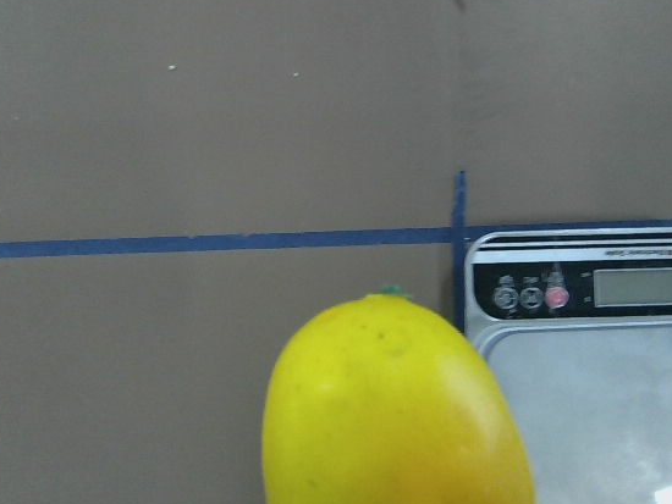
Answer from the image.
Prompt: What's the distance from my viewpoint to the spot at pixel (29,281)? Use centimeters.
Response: 35.7

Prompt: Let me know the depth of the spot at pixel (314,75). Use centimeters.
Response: 35.9

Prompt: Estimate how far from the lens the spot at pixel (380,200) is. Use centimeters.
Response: 35.3

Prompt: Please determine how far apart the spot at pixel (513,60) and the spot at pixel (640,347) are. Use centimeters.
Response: 19.0

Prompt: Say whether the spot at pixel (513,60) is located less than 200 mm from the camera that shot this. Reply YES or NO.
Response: NO

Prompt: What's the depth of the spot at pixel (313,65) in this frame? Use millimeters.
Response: 360

